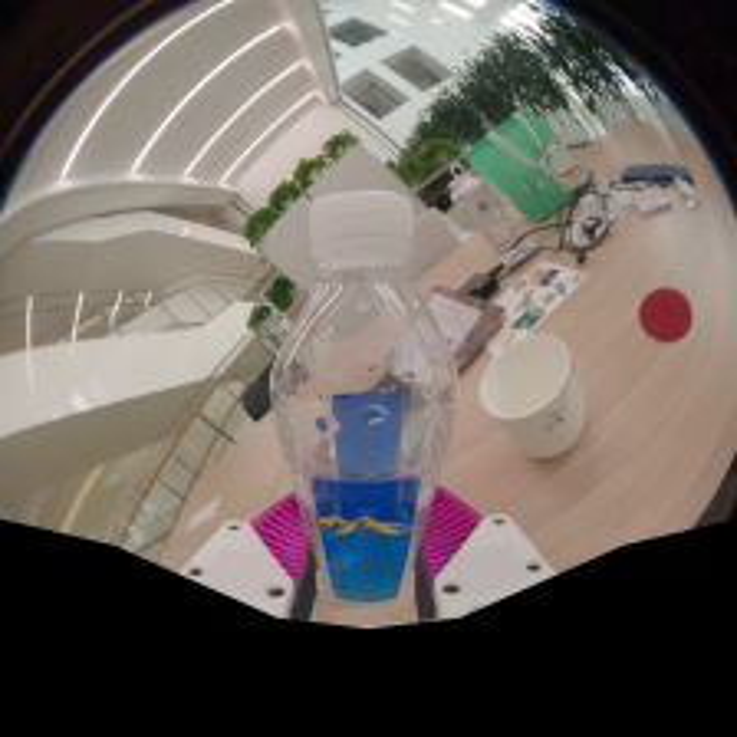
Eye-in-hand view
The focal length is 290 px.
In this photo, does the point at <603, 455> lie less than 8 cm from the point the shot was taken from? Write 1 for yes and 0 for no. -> 0
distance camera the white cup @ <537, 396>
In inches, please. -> 9.3 in, roughly.
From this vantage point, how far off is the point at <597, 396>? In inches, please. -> The camera is 8.7 in from the point at <597, 396>.
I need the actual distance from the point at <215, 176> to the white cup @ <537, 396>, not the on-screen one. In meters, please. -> approx 8.076 m
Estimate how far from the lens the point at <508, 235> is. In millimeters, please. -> Roughly 546 mm.
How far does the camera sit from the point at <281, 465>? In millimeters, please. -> Approximately 713 mm.
